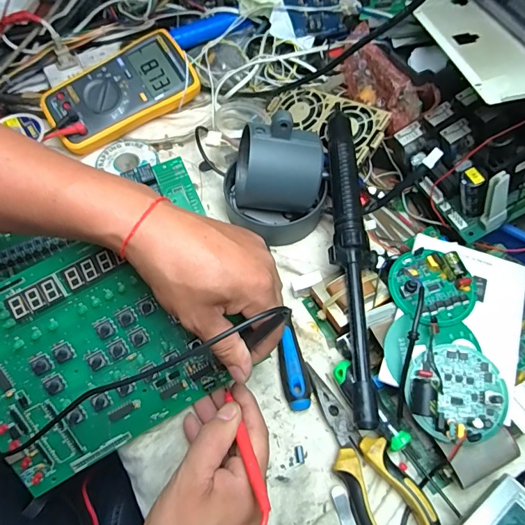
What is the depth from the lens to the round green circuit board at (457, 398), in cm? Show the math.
Opposite edges: (405, 394), (508, 394)
True span across the view ~ 7.9 cm
Span in the image = 508 - 405 = 103 px
Focal length ~ 410 px
Distance = focal length * true span / span in the image = 410 * 7.9 / 103 = 31.4 cm
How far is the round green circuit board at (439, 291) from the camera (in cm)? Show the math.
Opposite edges: (388, 287), (476, 287)
True span across the view ~ 7.4 cm
Span in the image = 476 - 388 = 88 px
Distance = focal length * true span / span in the image = 410 * 7.4 / 88 = 34.5 cm
